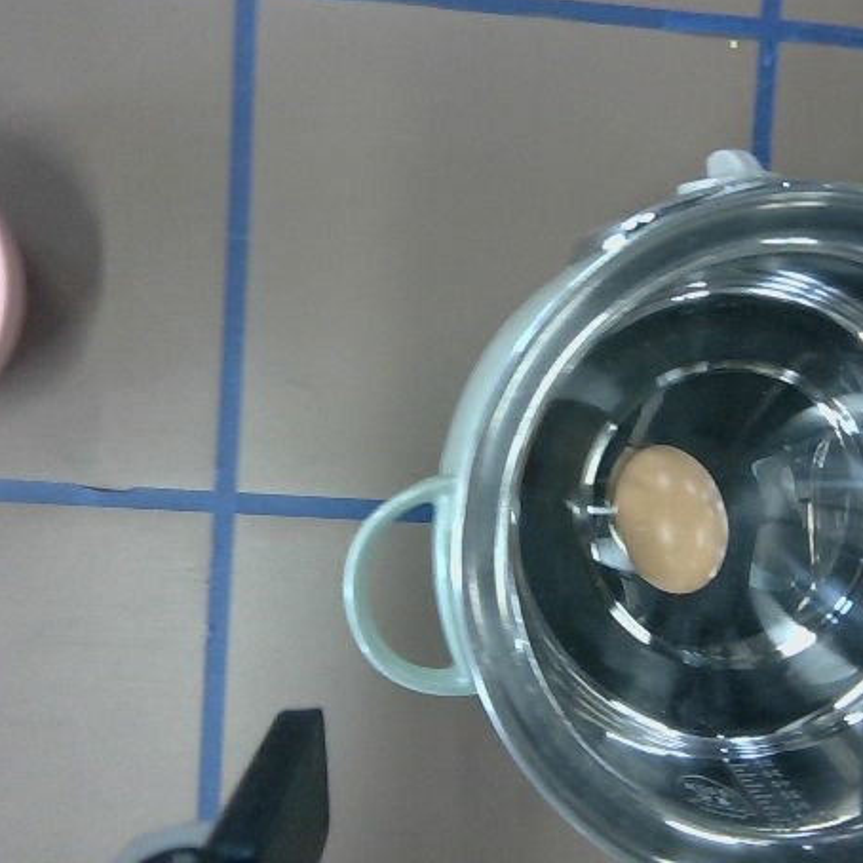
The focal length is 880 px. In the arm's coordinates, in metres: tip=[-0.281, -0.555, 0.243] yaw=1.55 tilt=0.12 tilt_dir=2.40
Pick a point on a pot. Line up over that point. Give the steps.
Pot: pixel (500, 607)
Going straight down, the gripper lands at: (527, 580)
Error right in the image ≈ -0.009 m
Error up in the image ≈ -0.007 m
Image right, in the arm's axes = (cos(yaw), sin(yaw)) = (cos(1.55), sin(1.55)) = (0.021, 1.000)
Image up, in the arm's axes = (-sin(yaw), cos(yaw)) = (-1.000, 0.021)
Move = error right × image right + error up × image up = -0.009 × (0.021, 1.000) + (-0.007) × (-1.000, 0.021) = (0.007, -0.009) m
Goal = tip + move = (-0.281, -0.555) + (0.007, -0.009) = (-0.274, -0.564) m
Length of the move = √(0.007² + (-0.009)²) = 0.011 m
Already lined up (within 0.02 m)? 0.011 < 0.02, so yes
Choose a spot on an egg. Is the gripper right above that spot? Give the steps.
Egg: pixel (670, 517)
Going straight down, the gripper lands at: (527, 580)
Error right in the image ≈ 0.059 m
Error up in the image ≈ 0.012 m
Image right, in the arm's axes = (cos(yaw), sin(yaw)) = (cos(1.55), sin(1.55)) = (0.021, 1.000)
Image up, in the arm's axes = (-sin(yaw), cos(yaw)) = (-1.000, 0.021)
Move = error right × image right + error up × image up = 0.059 × (0.021, 1.000) + 0.012 × (-1.000, 0.021) = (-0.011, 0.059) m
Goal = tip + move = (-0.281, -0.555) + (-0.011, 0.059) = (-0.292, -0.496) m
Length of the move = √((-0.011)² + 0.059²) = 0.060 m
Lined up (within 0.02 m)? 0.060 ≥ 0.02, so no
